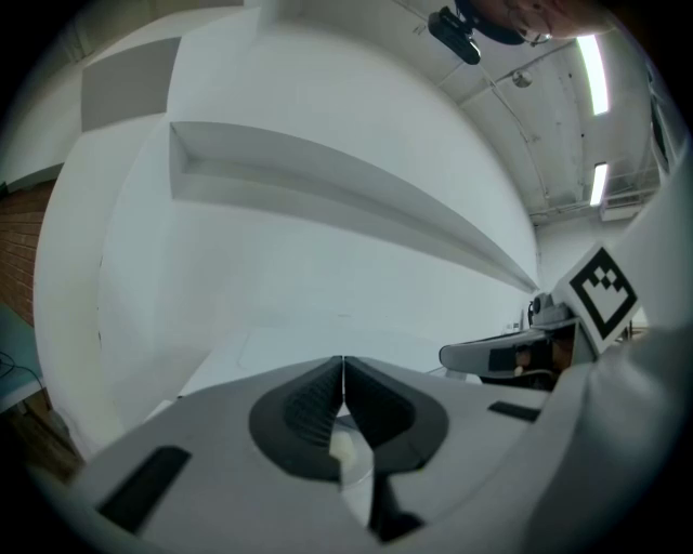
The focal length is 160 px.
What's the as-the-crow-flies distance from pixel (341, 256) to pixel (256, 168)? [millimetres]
404 mm
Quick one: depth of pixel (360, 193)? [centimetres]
56.9 cm
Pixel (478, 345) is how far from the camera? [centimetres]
10.9 cm
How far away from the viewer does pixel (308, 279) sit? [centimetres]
47.7 cm
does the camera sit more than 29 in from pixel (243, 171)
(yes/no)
no
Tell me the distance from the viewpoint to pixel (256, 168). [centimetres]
42.5 cm
